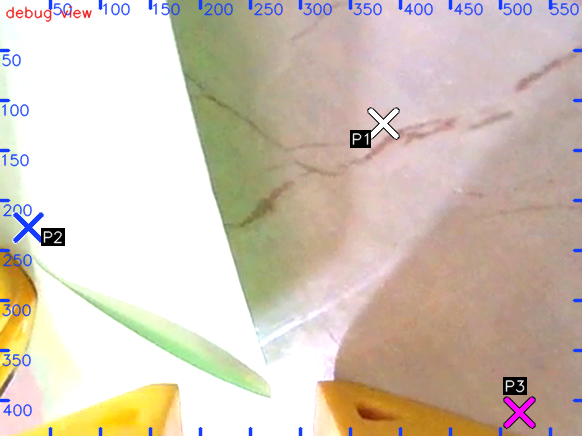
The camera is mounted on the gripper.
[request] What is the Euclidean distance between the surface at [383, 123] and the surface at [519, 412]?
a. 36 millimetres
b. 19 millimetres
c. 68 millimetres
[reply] a. 36 millimetres
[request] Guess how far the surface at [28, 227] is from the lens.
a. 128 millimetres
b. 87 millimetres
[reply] a. 128 millimetres
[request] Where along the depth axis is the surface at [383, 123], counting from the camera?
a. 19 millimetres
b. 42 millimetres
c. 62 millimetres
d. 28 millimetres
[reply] c. 62 millimetres
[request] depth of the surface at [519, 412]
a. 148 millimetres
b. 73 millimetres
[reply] b. 73 millimetres
